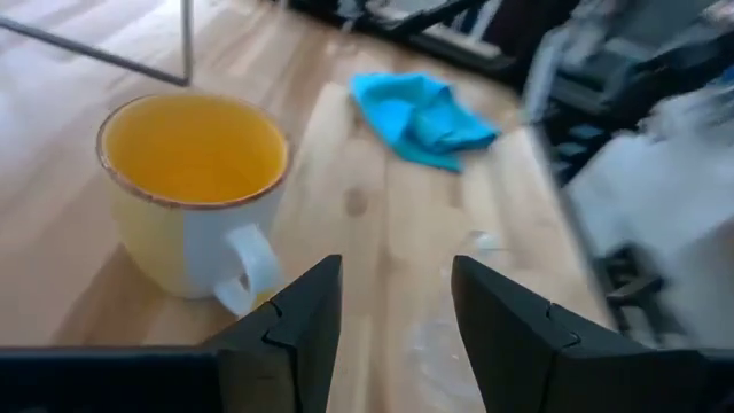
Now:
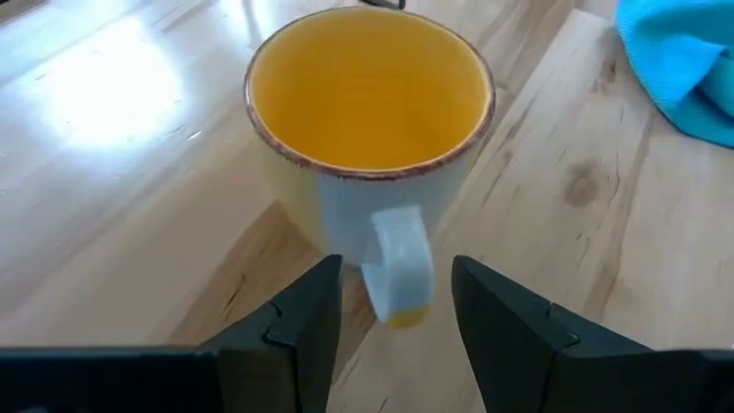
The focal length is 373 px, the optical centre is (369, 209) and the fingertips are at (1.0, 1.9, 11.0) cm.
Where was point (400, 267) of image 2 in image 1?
[258, 271]
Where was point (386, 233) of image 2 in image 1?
[241, 246]
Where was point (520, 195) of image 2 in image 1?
[317, 215]
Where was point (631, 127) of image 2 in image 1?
[377, 159]
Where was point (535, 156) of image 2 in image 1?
[321, 187]
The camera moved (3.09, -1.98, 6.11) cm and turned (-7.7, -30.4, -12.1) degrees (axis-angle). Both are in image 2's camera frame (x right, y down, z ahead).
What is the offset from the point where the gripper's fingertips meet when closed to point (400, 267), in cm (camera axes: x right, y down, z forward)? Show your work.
Match in image 1: (258, 271)
Lens distortion: small
With the camera's turn undone = (258, 271) rotated by (7.7, 30.4, 12.1) degrees = (455, 216)
Parallax in x = 455 - 400 = 55 px
Pixels from centre = 455 - 369 = 86 px
Depth = (focal length * move right - pixels from centre * move ahead) / parallax = (373 * 3.09 - 86 * 6.11) / 55 = (1152.57 - 525.46) / 55 = 627.11 / 55 = 11.4 cm
Right of the camera = (x - centre x) * depth / focal length = (400 - 369) * 11.4 / 373 = 0.9 cm
Down from the camera = (y - centre y) * depth / focal length = (267 - 209) * 11.4 / 373 = 1.8 cm
Offset = (right, down, depth) - fingertips = (0.9, 1.8, 11.4) - (1.0, 1.9, 11.0) = (-0.1, -0.1, 0.4) cm
If I closed now, would that point be between the fingertips? yes
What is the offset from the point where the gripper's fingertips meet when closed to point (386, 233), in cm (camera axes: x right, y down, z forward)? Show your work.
Match in image 1: (241, 246)
Lens distortion: small
With the camera's turn undone = (241, 246) rotated by (7.7, 30.4, 12.1) degrees = (444, 189)
Parallax in x = 444 - 386 = 58 px
Pixels from centre = 444 - 369 = 75 px
Depth = (focal length * move right - pixels from centre * move ahead) / parallax = (373 * 3.09 - 75 * 6.11) / 58 = (1152.57 - 458.25) / 58 = 694.32 / 58 = 12.0 cm
Right of the camera = (x - centre x) * depth / focal length = (386 - 369) * 12.0 / 373 = 0.5 cm
Down from the camera = (y - centre y) * depth / focal length = (233 - 209) * 12.0 / 373 = 0.8 cm
Offset = (right, down, depth) - fingertips = (0.5, 0.8, 12.0) - (1.0, 1.9, 11.0) = (-0.5, -1.1, 1.0) cm
If I closed now, would that point be between the fingertips? maybe
